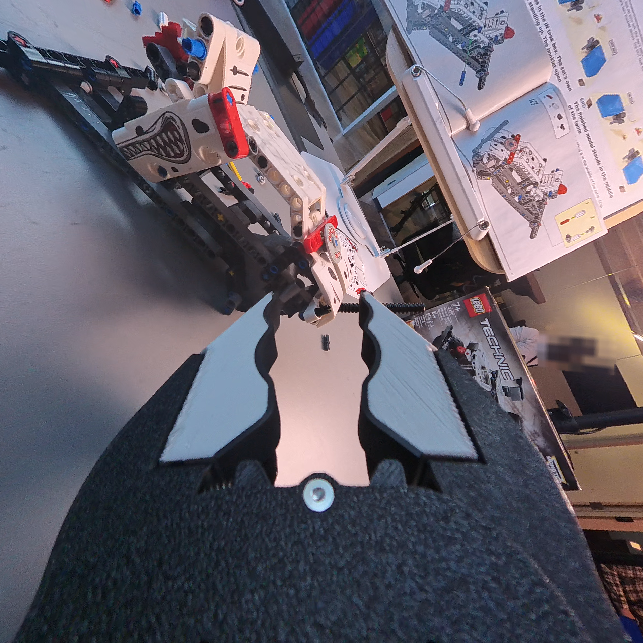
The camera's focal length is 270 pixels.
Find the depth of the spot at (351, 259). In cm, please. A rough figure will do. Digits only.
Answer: 38
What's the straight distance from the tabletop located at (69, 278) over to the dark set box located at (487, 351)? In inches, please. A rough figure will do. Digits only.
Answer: 17
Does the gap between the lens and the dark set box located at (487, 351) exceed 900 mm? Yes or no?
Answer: no
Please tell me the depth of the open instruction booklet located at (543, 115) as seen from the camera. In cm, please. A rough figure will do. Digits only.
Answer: 31
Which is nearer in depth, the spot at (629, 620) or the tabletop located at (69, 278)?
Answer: tabletop located at (69, 278)
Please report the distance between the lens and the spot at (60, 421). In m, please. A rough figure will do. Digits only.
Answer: 0.10
